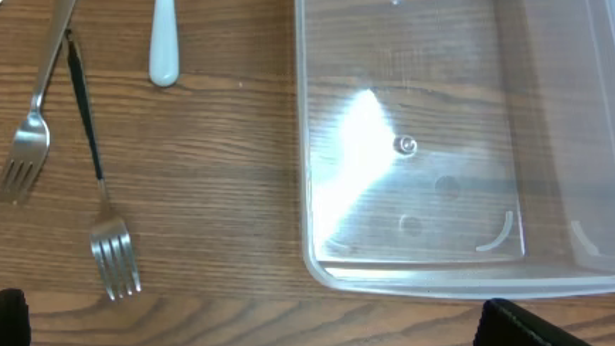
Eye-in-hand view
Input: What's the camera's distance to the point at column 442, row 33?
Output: 37.3 cm or so.
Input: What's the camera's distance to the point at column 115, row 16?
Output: 33.4 cm or so.
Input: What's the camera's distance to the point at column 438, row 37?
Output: 37.1 cm or so.
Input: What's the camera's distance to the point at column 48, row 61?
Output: 31.7 cm or so.
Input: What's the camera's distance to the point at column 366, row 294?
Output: 32.4 cm or so.
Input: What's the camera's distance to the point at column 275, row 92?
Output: 34.2 cm or so.
